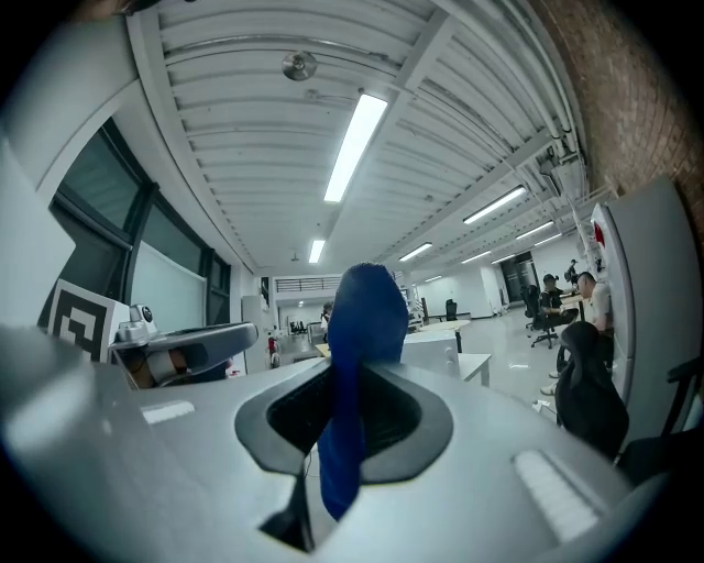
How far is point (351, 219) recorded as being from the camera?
276.6 cm

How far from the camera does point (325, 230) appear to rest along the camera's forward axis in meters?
2.99

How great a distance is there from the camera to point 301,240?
10.582 ft

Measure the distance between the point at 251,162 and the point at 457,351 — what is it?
2327 millimetres

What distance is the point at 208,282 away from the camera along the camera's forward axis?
2156 mm

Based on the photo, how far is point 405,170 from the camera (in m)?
1.79

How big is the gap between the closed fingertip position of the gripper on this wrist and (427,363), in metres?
0.96

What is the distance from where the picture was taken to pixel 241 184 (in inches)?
62.16

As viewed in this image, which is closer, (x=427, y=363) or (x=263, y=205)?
(x=427, y=363)

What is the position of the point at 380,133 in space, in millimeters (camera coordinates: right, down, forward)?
(237, -1205, 1129)

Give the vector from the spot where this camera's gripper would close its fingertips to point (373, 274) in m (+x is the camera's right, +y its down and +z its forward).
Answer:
(0.022, -0.054, 0.006)

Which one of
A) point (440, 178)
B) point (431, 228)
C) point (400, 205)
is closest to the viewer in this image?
point (440, 178)

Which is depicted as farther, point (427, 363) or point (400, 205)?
point (400, 205)

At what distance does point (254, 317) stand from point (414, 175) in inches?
146.31

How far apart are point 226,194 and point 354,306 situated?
2440 mm

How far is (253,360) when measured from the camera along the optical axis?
9.216ft

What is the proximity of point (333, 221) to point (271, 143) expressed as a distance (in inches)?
58.68

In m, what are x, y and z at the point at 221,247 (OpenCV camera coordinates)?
(-2.287, -0.495, 2.437)

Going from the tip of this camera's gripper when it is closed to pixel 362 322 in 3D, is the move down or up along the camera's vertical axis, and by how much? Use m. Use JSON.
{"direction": "up", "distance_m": 0.023}

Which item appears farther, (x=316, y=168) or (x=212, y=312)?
(x=212, y=312)

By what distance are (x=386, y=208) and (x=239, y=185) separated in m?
2.15

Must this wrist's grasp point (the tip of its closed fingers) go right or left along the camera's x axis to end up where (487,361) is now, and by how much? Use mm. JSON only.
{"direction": "right", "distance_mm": 1027}

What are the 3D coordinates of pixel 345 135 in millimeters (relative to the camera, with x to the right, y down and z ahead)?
(-44, -1029, 995)

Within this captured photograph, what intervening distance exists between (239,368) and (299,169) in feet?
11.78

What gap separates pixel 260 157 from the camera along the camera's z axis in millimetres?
1321

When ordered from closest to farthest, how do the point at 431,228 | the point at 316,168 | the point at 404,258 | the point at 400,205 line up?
the point at 316,168 → the point at 400,205 → the point at 431,228 → the point at 404,258

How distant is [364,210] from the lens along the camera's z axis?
2558 millimetres
